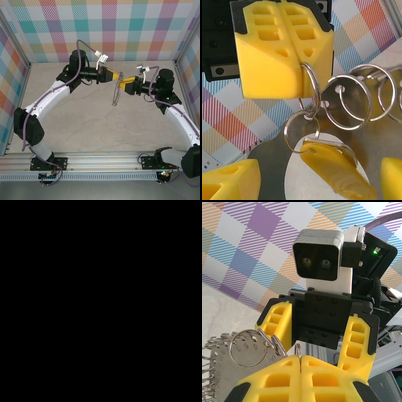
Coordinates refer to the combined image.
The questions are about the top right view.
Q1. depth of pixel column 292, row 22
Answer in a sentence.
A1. The depth is 11.8 centimeters.

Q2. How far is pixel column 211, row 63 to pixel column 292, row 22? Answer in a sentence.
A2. They're about 7.6 centimeters apart.

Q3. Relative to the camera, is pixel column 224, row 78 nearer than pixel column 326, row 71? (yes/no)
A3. No.

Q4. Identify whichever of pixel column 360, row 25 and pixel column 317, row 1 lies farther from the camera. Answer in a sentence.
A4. That's pixel column 360, row 25.

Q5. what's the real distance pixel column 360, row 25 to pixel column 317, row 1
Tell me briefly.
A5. Best guess: 70.7 centimeters.

